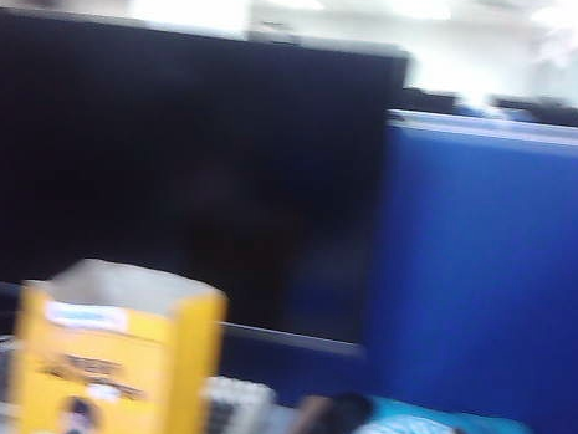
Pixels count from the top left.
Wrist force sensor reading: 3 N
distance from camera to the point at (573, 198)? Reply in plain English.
The camera is 27.4 inches from the point at (573, 198).

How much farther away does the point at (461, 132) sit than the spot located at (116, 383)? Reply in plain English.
About 9.1 inches.

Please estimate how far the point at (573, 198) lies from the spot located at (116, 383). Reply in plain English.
That's roughly 22.4 inches.

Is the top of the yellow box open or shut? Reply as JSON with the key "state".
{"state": "open"}

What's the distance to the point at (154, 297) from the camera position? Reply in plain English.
The camera is 23.2 inches from the point at (154, 297).

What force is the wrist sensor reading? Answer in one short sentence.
The wrist force sensor reads 3 N.

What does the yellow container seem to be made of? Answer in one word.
Cardboard

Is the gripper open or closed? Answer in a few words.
Can't tell, no gripper clearly visible.

